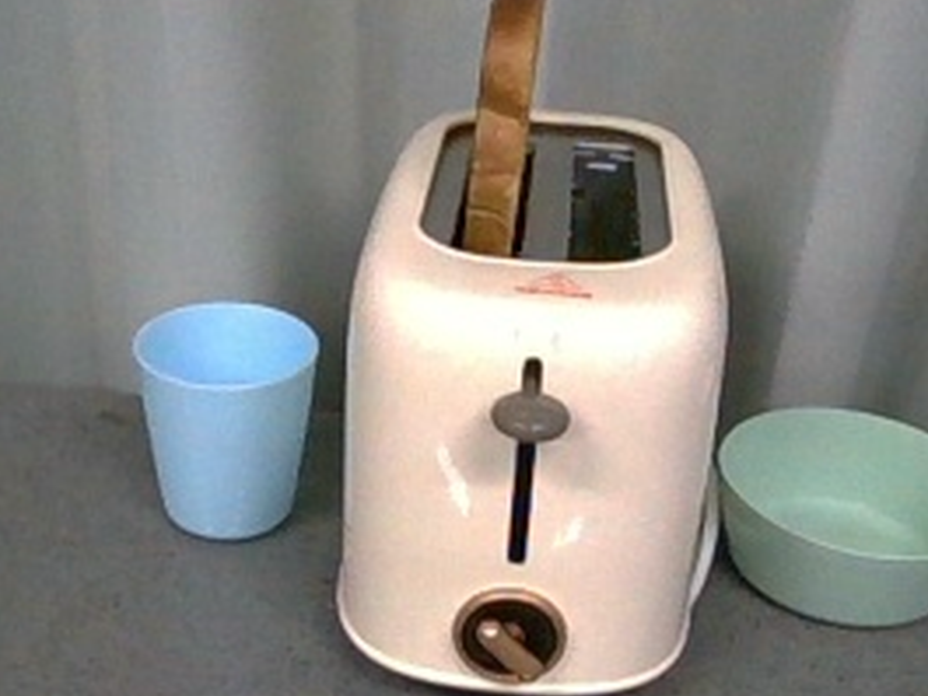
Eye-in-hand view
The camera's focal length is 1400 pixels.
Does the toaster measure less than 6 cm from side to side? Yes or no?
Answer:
No
